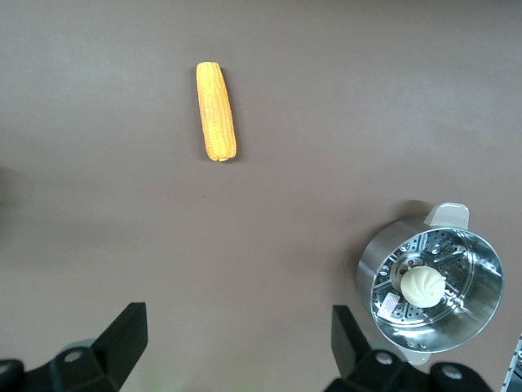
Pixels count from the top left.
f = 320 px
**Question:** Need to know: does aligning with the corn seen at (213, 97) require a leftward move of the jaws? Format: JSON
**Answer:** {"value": true}

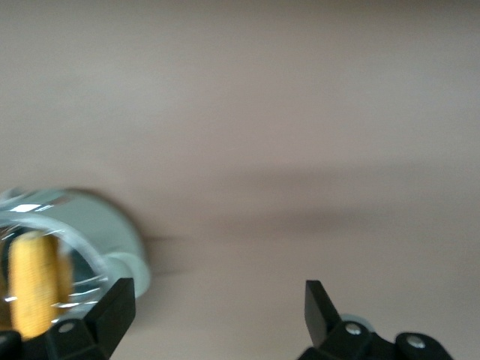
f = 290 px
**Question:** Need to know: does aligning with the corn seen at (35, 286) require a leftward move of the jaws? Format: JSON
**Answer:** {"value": true}

